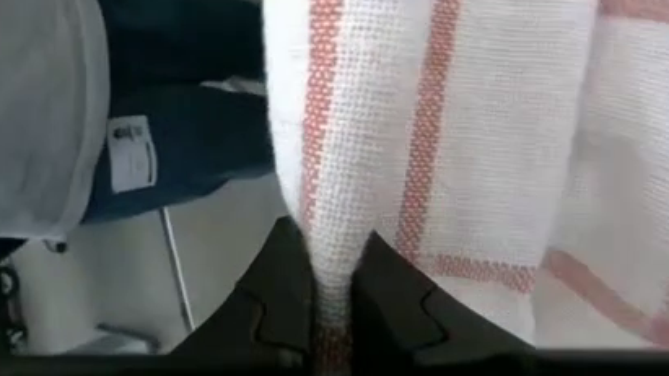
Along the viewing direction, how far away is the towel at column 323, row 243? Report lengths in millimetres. ~89 mm.
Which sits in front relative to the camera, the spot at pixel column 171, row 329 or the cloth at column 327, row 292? The cloth at column 327, row 292.
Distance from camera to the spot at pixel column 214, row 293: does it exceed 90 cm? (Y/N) Y.
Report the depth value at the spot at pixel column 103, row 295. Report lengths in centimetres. ~217.2 cm.
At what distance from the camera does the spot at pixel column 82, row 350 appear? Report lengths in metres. ~2.179 m.
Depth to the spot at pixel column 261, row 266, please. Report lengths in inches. ~3.2 in.
